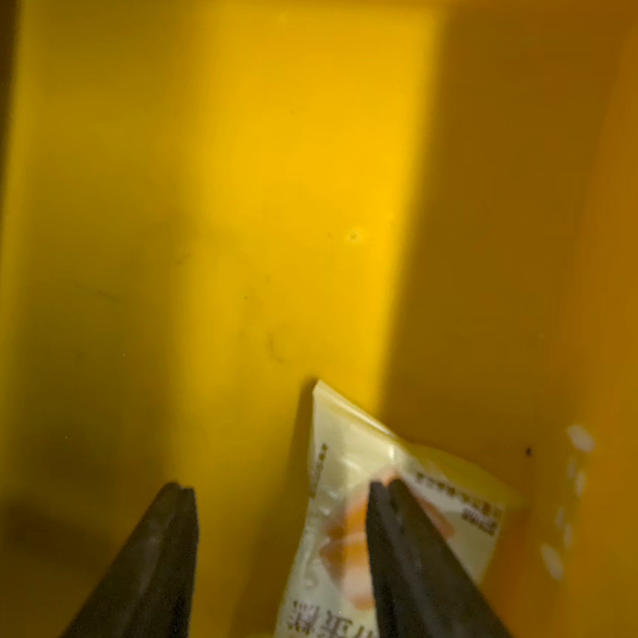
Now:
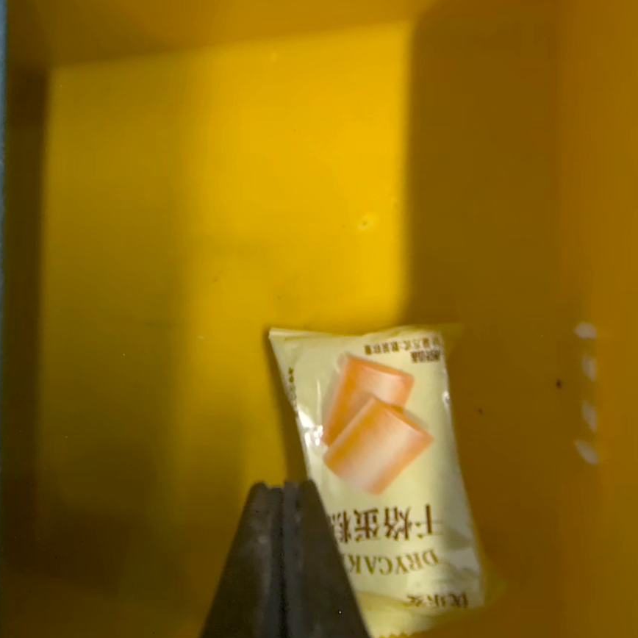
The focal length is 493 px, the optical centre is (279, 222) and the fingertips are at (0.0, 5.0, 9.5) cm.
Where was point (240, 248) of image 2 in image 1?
[212, 234]
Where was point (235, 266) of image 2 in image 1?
[204, 252]
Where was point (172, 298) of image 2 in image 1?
[132, 271]
